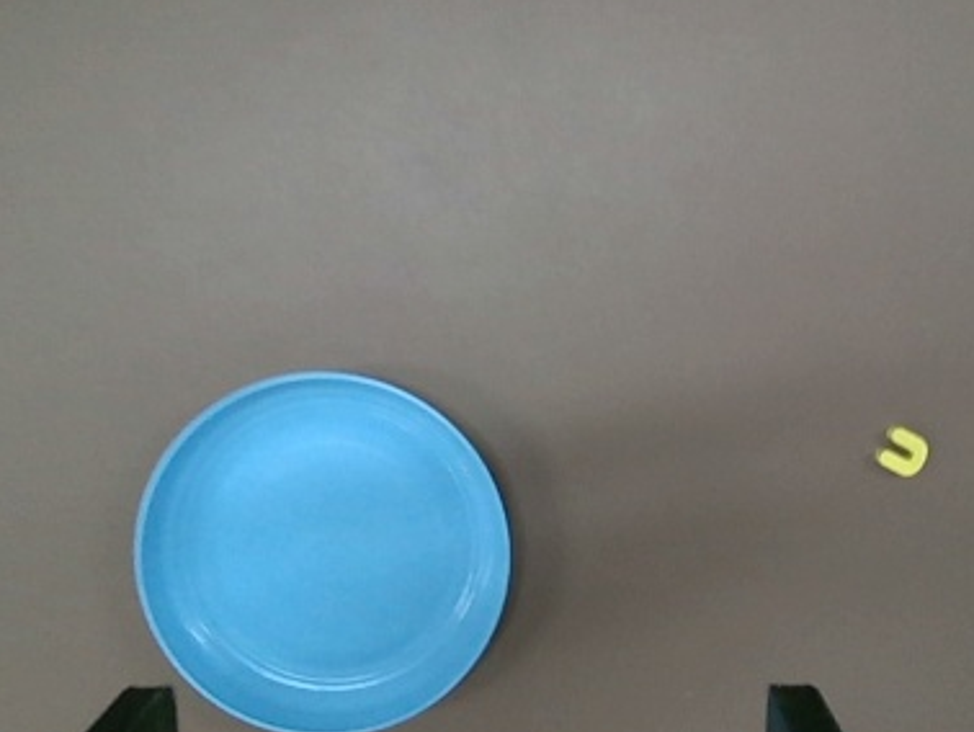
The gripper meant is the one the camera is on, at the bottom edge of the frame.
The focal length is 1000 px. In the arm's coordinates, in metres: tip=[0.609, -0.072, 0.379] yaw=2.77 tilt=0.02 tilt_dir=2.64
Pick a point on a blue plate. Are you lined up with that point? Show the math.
Blue plate: pixel (320, 534)
Going straight down, the gripper lands at: (505, 378)
Offset right in the image: about -0.102 m
Offset up in the image: about -0.083 m
Image right, in the arm's axes = (cos(yaw), sin(yaw)) = (cos(2.77), sin(2.77)) = (-0.932, 0.363)
Image up, in the arm's axes = (-sin(yaw), cos(yaw)) = (-0.363, -0.932)
Move = offset right * image right + offset up * image up = -0.102 * (-0.932, 0.363) + (-0.083) * (-0.363, -0.932) = (0.125, 0.040) m
New position = tip + move = (0.609, -0.072) + (0.125, 0.040) = (0.734, -0.032) m
Distance to move = sqrt(0.125^2 + 0.040^2) = 0.131 m
Lined up (within 0.02 m)? 0.131 >= 0.02, so no
